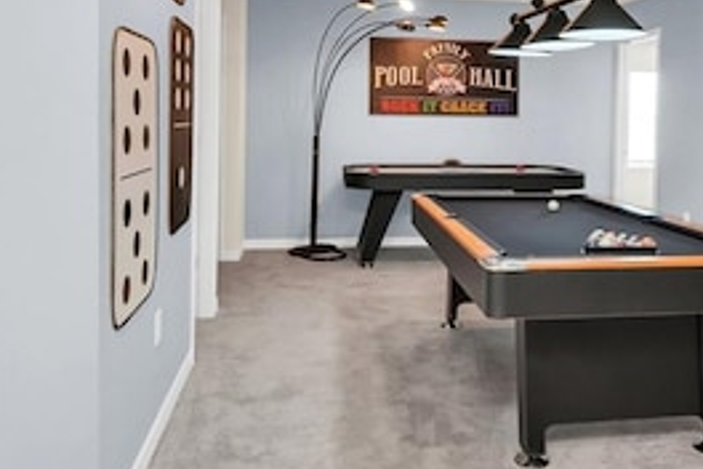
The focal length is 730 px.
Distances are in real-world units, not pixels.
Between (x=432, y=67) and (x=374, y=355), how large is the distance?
3.65 meters

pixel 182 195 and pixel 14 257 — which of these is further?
pixel 182 195

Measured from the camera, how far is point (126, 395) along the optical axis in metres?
2.49

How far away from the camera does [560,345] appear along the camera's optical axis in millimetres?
2800

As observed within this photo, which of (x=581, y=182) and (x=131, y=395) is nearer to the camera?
(x=131, y=395)

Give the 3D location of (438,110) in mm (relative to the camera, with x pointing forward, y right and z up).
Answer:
(6870, 847, 1200)

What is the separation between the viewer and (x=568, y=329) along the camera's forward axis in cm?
280

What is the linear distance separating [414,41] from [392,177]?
5.52 ft

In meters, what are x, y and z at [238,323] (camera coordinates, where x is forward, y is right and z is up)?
(4.57, -0.62, -0.48)

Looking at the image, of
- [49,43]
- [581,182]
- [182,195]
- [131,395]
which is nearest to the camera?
[49,43]

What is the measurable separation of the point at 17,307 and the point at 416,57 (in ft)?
17.7

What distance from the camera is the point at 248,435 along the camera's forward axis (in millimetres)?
3068

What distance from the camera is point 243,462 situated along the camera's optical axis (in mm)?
2854

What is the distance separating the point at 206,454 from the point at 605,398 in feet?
4.89

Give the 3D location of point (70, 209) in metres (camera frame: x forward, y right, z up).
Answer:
(1.93, -0.67, 0.08)

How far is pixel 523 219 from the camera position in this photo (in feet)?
12.1

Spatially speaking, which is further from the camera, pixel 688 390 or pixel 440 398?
pixel 440 398

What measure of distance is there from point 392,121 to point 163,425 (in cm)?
429

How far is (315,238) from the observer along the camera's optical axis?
6.75 meters

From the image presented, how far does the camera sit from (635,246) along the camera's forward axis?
267cm

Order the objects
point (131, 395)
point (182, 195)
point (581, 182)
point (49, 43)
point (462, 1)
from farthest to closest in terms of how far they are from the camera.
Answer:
1. point (462, 1)
2. point (581, 182)
3. point (182, 195)
4. point (131, 395)
5. point (49, 43)

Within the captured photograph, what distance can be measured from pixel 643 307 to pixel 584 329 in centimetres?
40

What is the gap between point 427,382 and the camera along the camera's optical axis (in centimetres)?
355
